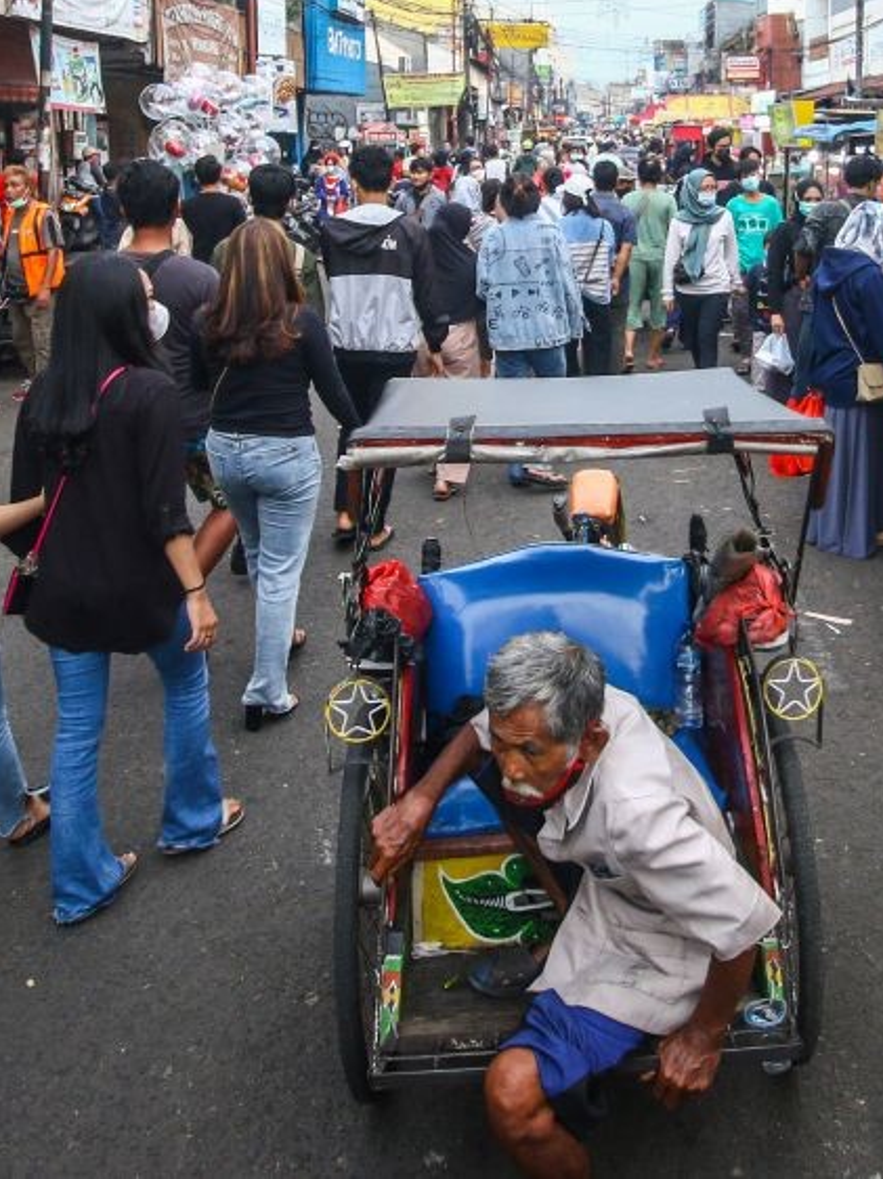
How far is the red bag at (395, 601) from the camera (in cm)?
350.4
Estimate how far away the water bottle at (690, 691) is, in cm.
367.6
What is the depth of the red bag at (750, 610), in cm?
340.2
